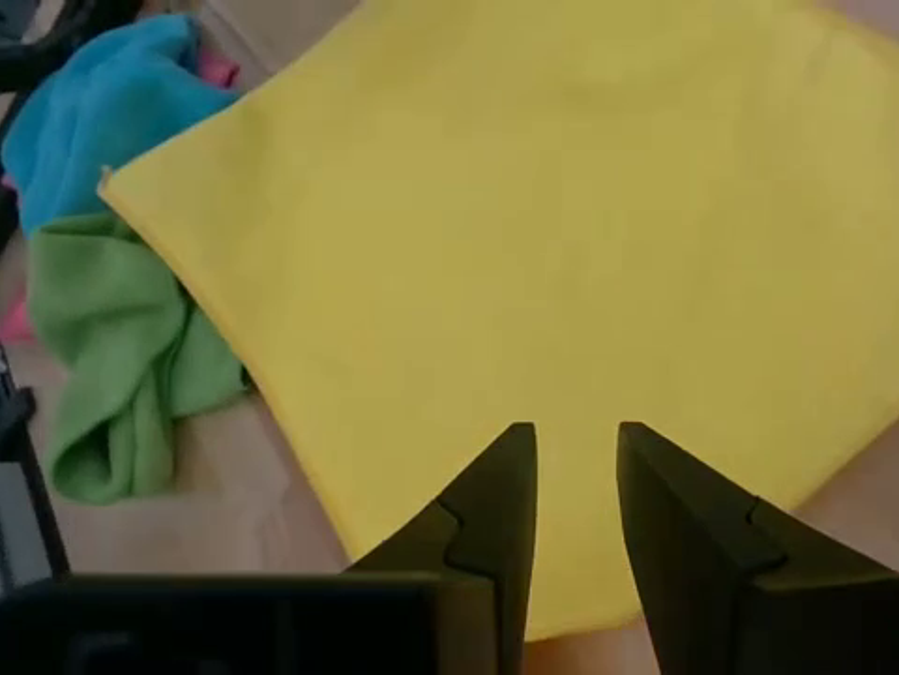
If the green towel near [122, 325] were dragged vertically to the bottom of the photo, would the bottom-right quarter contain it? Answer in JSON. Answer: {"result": "no"}
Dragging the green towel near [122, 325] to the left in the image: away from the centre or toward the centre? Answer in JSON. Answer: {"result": "away from the centre"}
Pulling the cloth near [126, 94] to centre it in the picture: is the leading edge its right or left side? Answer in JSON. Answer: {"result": "right"}
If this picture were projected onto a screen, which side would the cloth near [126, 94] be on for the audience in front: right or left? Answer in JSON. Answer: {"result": "left"}
